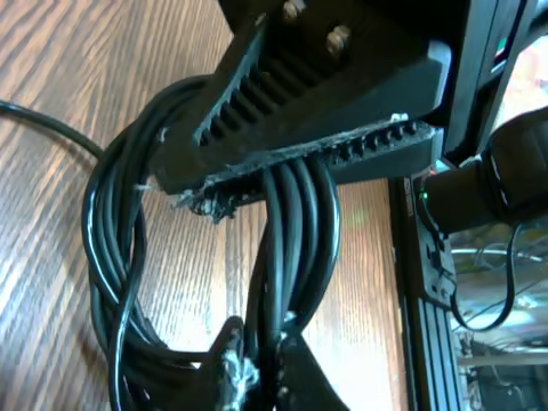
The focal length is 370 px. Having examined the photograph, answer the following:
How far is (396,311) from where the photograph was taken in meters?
0.33

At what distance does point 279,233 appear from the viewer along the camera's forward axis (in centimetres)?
9.5

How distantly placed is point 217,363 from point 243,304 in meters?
0.15

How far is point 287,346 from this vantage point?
76mm

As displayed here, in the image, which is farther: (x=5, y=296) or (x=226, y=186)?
(x=5, y=296)

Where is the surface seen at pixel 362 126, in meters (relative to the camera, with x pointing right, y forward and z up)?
(0.023, 0.097, 0.021)

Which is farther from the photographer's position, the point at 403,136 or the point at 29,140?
the point at 29,140

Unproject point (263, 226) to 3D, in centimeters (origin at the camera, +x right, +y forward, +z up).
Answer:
(-0.7, 24.9, -1.4)

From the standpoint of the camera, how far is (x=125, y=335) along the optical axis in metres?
0.13

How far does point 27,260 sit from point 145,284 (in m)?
0.05

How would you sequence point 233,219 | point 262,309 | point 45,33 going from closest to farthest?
1. point 262,309
2. point 45,33
3. point 233,219

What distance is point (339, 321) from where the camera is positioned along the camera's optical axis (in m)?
0.27

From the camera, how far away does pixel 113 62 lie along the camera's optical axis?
0.676 ft

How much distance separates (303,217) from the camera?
100mm

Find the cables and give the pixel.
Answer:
(300, 228)

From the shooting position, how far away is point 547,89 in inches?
36.44

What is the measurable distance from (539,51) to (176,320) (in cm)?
107.2
